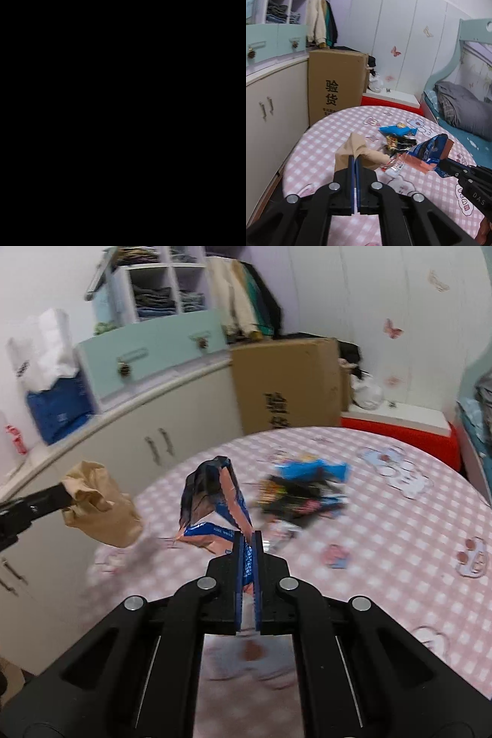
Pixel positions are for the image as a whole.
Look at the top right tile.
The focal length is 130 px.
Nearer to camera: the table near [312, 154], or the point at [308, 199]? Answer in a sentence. The point at [308, 199] is closer.
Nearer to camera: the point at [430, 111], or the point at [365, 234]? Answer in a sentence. The point at [365, 234] is closer.
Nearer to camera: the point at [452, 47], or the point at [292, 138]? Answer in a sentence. The point at [292, 138] is closer.
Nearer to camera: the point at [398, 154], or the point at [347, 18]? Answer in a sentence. The point at [398, 154] is closer.
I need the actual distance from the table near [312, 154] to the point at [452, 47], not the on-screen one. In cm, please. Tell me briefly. Estimated: 192.4cm.
